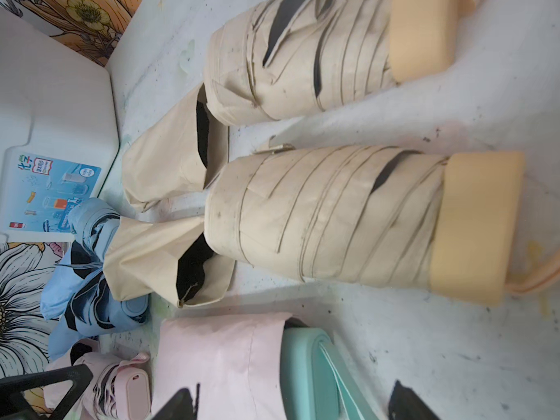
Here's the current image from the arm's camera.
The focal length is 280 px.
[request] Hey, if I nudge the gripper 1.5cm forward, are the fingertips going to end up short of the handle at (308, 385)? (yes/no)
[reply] Yes.
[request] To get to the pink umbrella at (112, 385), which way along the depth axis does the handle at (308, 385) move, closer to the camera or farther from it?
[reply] farther
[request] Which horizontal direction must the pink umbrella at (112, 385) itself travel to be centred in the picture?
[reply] right
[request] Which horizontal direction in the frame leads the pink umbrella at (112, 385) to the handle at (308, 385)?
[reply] right
